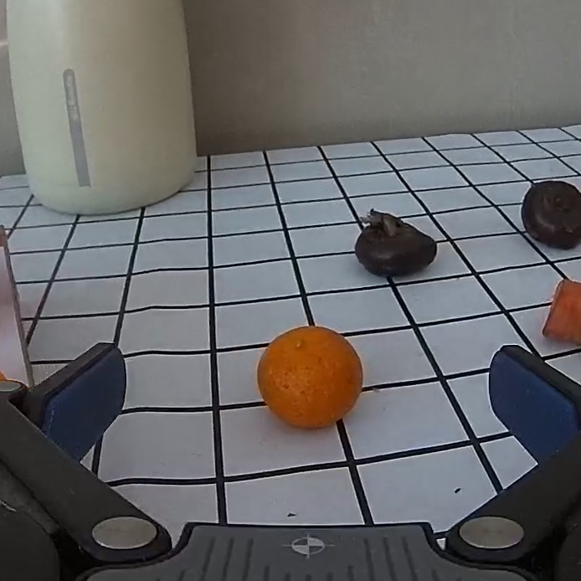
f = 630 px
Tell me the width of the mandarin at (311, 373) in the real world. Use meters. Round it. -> 0.04 meters.
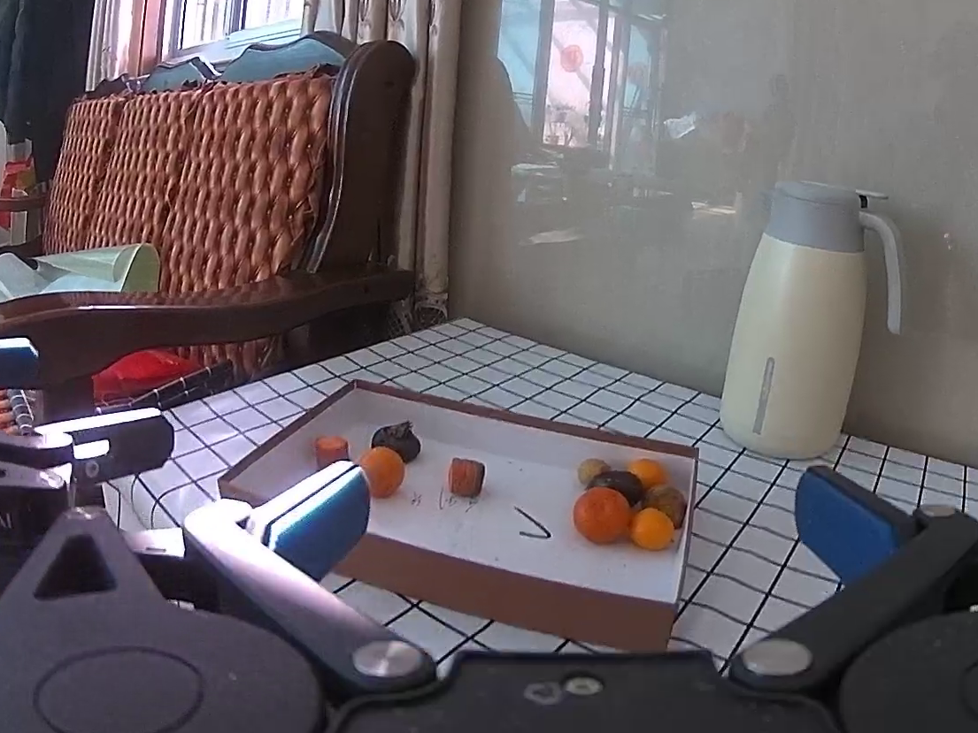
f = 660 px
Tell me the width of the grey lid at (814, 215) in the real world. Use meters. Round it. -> 0.06 meters.
